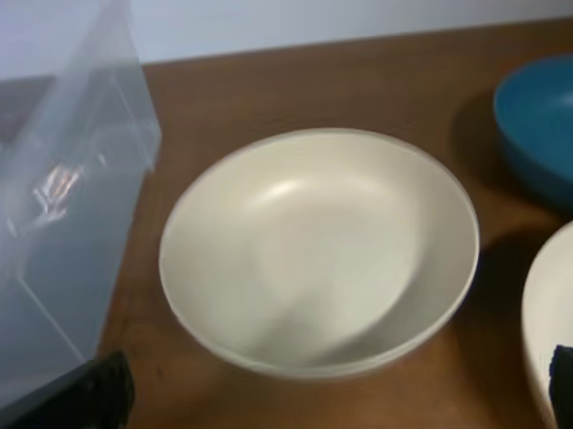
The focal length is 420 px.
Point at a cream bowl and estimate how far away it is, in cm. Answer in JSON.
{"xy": [319, 249], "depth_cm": 31.7}
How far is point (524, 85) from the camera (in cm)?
39.0
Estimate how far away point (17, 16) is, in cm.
35.6
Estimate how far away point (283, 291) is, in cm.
29.5
